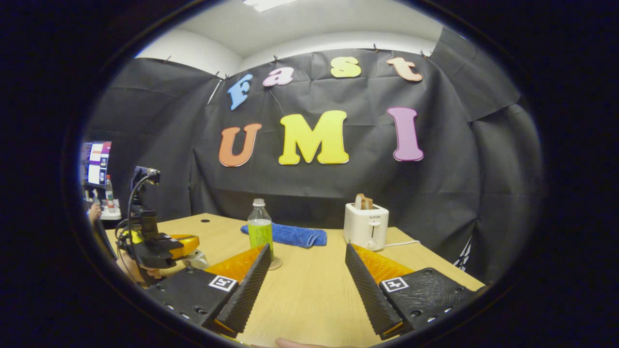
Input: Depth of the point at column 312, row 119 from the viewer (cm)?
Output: 81.7 cm
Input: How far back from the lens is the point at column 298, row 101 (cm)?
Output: 86.9 cm
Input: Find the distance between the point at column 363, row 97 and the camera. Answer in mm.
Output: 737 mm
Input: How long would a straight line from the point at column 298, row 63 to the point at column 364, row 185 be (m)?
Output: 1.200 m
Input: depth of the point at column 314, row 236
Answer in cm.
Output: 57.9 cm
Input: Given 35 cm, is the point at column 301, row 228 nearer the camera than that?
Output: Nope
